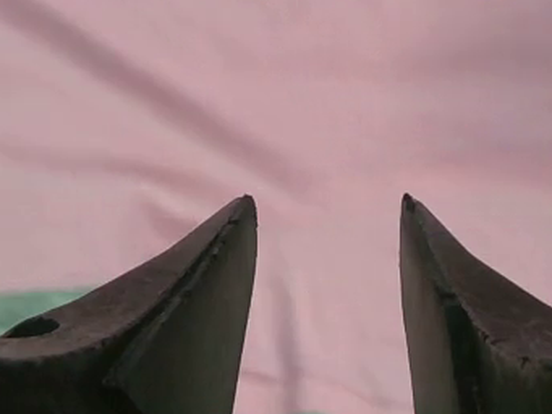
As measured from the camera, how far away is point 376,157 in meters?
0.257

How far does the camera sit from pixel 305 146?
259mm

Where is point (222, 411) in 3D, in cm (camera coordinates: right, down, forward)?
(-0.9, 3.7, 12.2)

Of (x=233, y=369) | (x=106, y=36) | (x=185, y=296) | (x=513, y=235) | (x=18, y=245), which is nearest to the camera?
(x=185, y=296)

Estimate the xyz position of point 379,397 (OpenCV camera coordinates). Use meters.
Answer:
(0.053, 0.096, 0.330)

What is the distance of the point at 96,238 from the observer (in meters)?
0.300

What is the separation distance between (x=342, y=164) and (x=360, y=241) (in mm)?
39

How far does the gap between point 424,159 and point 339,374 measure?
0.128m

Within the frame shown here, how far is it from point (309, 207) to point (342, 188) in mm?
17

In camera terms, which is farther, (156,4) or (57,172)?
(57,172)

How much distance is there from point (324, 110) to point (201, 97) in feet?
0.161

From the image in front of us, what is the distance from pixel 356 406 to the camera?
336 mm

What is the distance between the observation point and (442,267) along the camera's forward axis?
9.9cm

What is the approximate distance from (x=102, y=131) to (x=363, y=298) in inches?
5.36

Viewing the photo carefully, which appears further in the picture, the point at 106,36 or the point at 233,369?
the point at 106,36

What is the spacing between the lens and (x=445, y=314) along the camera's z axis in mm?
81

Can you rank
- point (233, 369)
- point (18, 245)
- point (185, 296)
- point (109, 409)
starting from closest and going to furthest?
point (109, 409)
point (185, 296)
point (233, 369)
point (18, 245)

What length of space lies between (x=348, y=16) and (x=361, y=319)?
0.145 metres

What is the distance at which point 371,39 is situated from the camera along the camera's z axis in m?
0.230

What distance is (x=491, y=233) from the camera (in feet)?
0.878

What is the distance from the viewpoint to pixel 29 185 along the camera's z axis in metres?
0.289

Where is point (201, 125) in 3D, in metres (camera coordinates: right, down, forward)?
(-0.030, -0.033, 0.261)

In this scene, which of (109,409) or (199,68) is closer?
(109,409)
